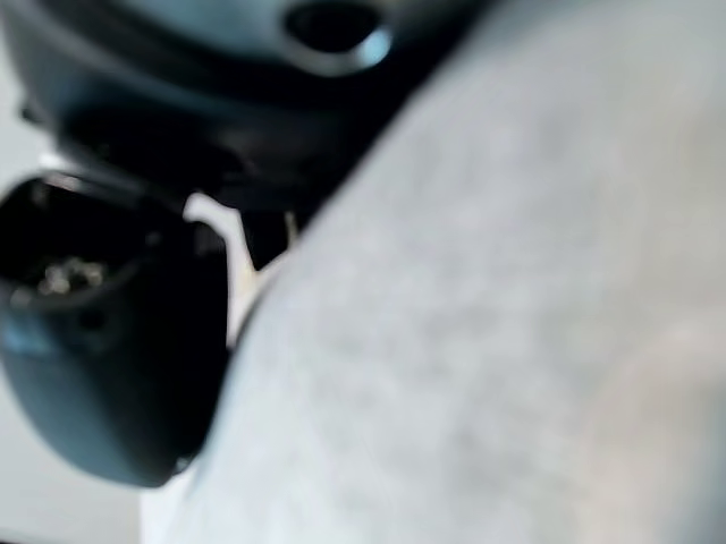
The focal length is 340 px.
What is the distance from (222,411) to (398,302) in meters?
0.039

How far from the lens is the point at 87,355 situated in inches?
1.98

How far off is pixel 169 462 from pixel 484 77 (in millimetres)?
92

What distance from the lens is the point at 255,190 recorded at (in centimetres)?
6.9

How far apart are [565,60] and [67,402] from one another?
0.090m

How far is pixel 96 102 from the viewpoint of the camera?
49mm

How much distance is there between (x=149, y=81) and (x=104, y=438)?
0.060 meters

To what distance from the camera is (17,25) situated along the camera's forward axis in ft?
0.141

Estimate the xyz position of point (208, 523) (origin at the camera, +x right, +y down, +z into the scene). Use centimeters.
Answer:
(-2.7, 4.2, 6.0)

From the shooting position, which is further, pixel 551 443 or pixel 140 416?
pixel 140 416

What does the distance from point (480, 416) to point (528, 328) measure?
0.013 meters

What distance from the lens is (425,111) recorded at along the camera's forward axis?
53 mm

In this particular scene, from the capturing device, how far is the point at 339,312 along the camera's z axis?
0.053 m

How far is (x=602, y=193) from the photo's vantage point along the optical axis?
42 millimetres

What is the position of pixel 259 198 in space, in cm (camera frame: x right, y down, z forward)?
(-2.1, -1.7, 7.1)

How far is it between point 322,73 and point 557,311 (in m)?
0.046

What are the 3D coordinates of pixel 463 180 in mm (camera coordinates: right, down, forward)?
(15, -15, 49)

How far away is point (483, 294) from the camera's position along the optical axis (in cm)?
4.5

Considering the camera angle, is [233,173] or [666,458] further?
[233,173]

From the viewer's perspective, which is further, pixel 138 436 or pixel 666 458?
pixel 138 436

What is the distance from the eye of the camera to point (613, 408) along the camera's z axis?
0.039 m
